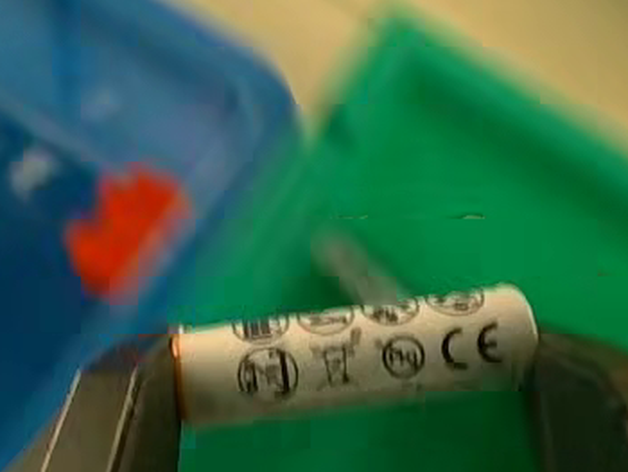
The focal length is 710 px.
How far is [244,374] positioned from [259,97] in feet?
0.379

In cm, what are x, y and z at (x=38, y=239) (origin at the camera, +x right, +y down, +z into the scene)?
(-7.1, 0.1, 17.9)

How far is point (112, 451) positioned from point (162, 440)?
0.016 meters

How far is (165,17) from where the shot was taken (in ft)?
0.648

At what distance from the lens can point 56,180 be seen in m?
0.186

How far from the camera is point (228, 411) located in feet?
0.299

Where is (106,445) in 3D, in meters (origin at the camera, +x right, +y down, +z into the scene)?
(-0.020, 0.020, 0.065)

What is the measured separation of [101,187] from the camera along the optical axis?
0.611 ft

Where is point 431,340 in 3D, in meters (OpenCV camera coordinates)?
(0.015, 0.014, 0.093)

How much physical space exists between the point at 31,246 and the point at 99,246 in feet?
0.058

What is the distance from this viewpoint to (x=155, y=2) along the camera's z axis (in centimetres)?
19.7

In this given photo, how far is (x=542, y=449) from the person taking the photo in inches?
3.49

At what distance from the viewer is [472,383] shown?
0.094m

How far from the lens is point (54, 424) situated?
0.221 feet

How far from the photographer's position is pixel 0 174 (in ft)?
0.601
